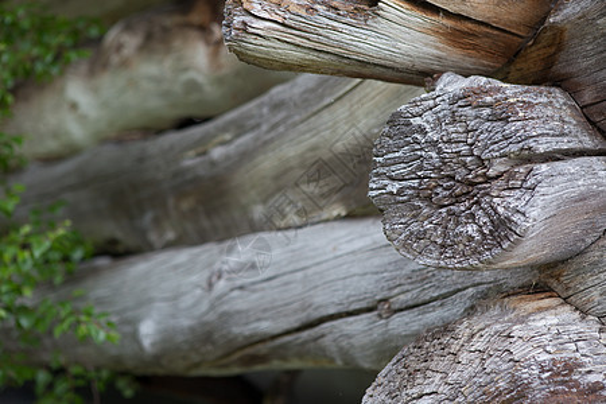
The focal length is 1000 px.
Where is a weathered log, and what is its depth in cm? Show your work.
Location: (274, 303)
Endpoints: (3, 340), (536, 275)
Apparent size = sqrt((536 - 3)^2 + (340 - 275)^2) = 537 px
Real size: about 90.0 cm
Distance from the camera = focal length * real size / apparent size = 1000 * 90.0 / 537 = 167.6 cm
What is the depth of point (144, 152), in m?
1.976
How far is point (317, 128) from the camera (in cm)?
163.8
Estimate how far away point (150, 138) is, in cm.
200.4
